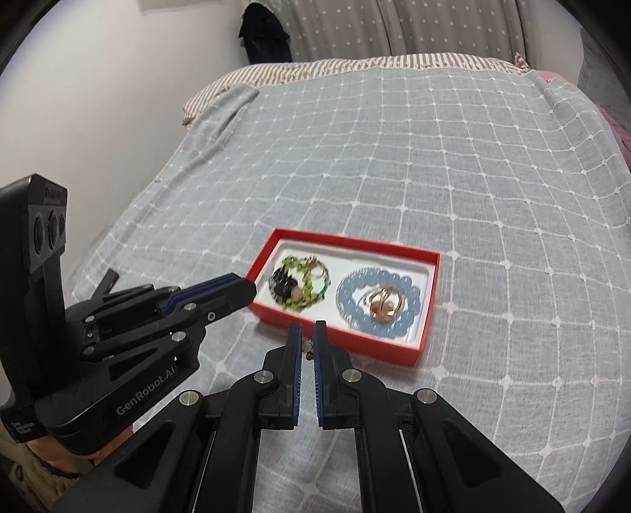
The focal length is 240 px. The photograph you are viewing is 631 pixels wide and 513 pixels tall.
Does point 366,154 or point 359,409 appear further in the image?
point 366,154

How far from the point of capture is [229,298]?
0.455 feet

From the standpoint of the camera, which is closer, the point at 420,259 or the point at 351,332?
the point at 351,332

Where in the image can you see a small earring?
(308, 349)

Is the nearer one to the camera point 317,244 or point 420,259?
point 420,259

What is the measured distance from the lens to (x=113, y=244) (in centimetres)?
53.3

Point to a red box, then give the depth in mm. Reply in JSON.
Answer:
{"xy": [410, 357], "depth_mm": 170}

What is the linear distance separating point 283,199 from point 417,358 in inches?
12.99

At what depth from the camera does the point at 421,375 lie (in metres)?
0.183

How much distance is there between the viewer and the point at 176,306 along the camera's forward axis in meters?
0.117

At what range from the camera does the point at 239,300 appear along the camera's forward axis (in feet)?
0.479

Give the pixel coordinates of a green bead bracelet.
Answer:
(304,284)

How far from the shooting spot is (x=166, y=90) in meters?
1.247

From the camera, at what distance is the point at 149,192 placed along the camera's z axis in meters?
0.664

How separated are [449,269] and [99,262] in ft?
2.612

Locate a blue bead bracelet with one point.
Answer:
(355, 312)

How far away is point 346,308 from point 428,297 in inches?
2.82

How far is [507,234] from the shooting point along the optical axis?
0.237 meters

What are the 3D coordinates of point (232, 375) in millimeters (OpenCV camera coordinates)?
(-82, 117, 232)

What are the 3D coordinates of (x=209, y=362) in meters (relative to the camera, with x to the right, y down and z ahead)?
(-0.114, 0.111, 0.248)

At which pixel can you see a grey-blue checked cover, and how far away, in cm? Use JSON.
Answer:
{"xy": [434, 166], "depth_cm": 36.5}

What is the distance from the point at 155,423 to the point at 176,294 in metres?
0.095

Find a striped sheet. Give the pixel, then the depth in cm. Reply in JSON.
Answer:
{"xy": [316, 69], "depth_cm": 68.2}
